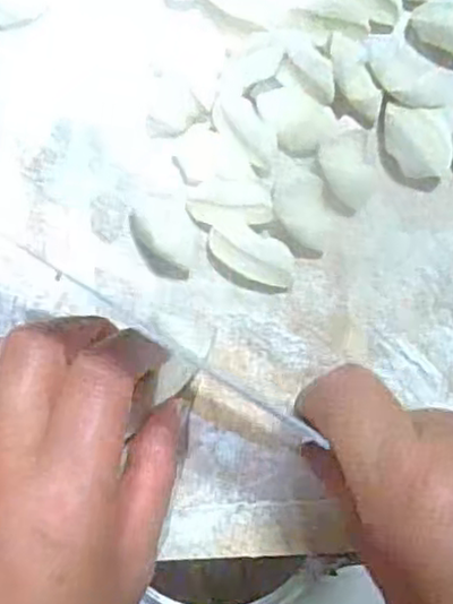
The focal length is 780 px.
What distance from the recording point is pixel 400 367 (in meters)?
0.29

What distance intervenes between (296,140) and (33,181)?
10.5 cm

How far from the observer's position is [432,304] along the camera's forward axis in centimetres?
29.4

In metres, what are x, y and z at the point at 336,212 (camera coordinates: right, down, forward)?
(0.041, -0.033, 0.299)

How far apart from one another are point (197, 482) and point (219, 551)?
0.085 feet

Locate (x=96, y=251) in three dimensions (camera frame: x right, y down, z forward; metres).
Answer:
(-0.051, -0.019, 0.305)

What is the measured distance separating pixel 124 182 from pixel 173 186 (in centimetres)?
2.0

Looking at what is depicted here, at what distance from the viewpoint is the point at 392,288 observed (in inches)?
11.65

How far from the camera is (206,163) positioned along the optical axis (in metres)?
0.30

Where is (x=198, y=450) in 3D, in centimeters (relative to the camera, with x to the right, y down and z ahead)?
(-1.0, 5.5, 28.6)

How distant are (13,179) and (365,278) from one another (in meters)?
0.14

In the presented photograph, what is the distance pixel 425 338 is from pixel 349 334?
0.090ft

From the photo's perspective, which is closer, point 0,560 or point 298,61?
point 0,560

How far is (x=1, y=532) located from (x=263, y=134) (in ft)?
0.56

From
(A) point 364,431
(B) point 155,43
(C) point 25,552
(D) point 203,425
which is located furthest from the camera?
(B) point 155,43

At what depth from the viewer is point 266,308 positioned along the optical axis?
0.30 meters

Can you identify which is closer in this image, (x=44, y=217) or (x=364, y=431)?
(x=364, y=431)

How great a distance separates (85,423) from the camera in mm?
225

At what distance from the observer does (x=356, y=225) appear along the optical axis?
11.79 inches

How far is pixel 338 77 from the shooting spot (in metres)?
0.29

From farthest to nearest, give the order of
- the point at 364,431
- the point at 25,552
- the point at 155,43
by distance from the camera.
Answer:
the point at 155,43 → the point at 25,552 → the point at 364,431

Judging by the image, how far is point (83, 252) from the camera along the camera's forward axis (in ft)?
1.00

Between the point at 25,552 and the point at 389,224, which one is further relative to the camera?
the point at 389,224
